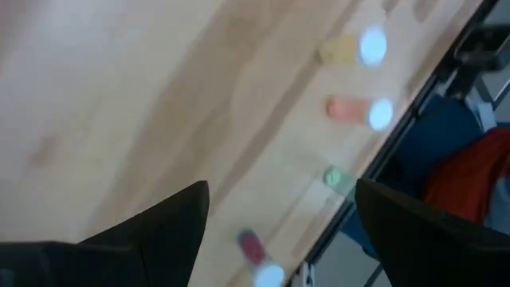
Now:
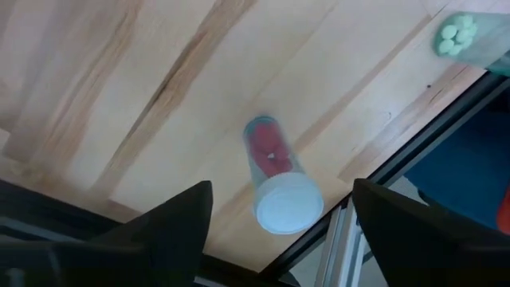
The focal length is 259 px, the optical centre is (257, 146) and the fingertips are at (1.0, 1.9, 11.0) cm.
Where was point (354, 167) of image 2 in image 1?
[299, 246]
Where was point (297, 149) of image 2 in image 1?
[266, 244]
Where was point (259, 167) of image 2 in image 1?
[249, 259]
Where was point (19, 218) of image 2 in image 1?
out of view
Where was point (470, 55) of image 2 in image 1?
[339, 190]
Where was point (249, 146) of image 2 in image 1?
[241, 248]
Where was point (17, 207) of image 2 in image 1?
out of view
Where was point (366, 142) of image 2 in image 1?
[306, 227]
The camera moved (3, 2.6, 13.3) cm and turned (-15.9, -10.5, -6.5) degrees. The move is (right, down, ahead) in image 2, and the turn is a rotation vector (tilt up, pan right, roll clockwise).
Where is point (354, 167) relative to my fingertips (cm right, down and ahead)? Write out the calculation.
Match in image 1: (299, 246)
Lens distortion: small, but the point shifts too little to triangulate reliably
Depth by eye ≈ 17.5 cm
Right of the camera = (x - centre x) * depth / focal length = (354 - 257) * 17.5 / 259 = 6.6 cm
Down from the camera = (y - centre y) * depth / focal length = (167 - 146) * 17.5 / 259 = 1.4 cm
Offset = (right, down, depth) - fingertips = (6.6, 1.4, 17.5) - (1.0, 1.9, 11.0) = (5.6, -0.5, 6.5) cm
Is that point where the fingertips would close? no
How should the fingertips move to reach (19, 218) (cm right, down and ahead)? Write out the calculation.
Match in image 1: out of view, so can't triangulate
Depth by eye ≈ 13.3 cm
Right of the camera ≈ -12.4 cm
Down from the camera ≈ 3.8 cm
Offset = (right, down, depth) - fingertips = (-12.4, 3.8, 13.3) - (1.0, 1.9, 11.0) = (-13.4, 1.9, 2.3) cm
Is that point where the fingertips would close? no
